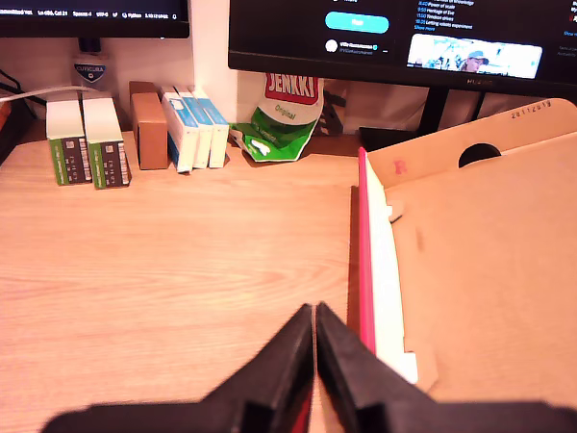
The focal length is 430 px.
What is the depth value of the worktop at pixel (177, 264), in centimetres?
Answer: 35.4
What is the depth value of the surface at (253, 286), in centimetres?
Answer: 33.9
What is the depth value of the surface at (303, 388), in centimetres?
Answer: 10.1
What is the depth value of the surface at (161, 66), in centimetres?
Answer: 58.9
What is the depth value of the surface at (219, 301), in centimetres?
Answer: 32.1
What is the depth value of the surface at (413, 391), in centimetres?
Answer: 8.0
